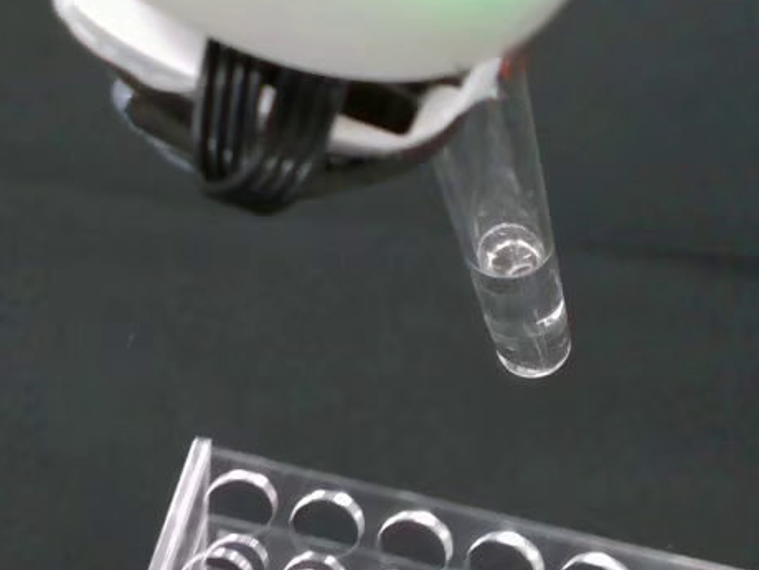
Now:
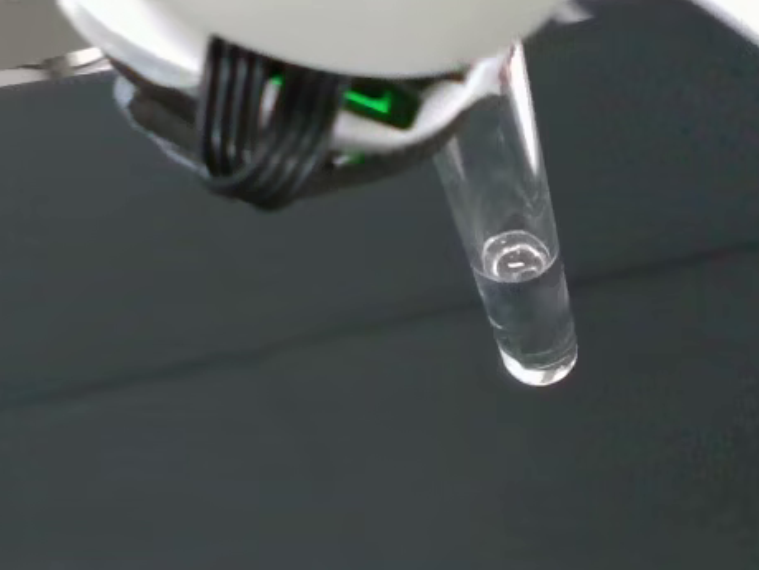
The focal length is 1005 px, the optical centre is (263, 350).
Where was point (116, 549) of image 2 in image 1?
[639, 444]
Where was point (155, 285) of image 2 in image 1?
[713, 162]
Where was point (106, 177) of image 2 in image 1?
[665, 25]
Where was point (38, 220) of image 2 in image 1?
[581, 50]
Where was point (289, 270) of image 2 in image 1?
out of view
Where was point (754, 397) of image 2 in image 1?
out of view
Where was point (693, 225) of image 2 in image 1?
out of view
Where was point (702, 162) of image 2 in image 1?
out of view
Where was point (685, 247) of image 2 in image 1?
out of view
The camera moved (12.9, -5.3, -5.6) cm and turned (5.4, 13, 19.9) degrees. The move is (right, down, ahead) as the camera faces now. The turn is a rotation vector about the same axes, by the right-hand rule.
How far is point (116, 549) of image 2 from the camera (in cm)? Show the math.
In image 1: (639, 444)
Lens distortion: small
Without the rotation = (639, 444) rotated by (-5.4, -13, -19.9) degrees = (426, 441)
Shift in x = 426 - 116 = 310 px
Pixels from centre = 426 - 263 = 163 px
Depth = (focal length * move right - pixels from centre * move ahead) / shift = (1005 * 12.9 - 163 * (-5.6)) / 310 = (12964.5 - (-912.8)) / 310 = 13877.3 / 310 = 44.8 cm
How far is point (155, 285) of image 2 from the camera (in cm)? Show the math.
In image 1: (713, 162)
Lens distortion: small
Without the rotation = (713, 162) rotated by (-5.4, -13, -19.9) degrees = (393, 173)
Shift in x = 393 - 155 = 238 px
Pixels from centre = 393 - 263 = 130 px
Depth = (focal length * move right - pixels from centre * move ahead) / shift = (1005 * 12.9 - 130 * (-5.6)) / 238 = (12964.5 - (-728)) / 238 = 13692.5 / 238 = 57.5 cm
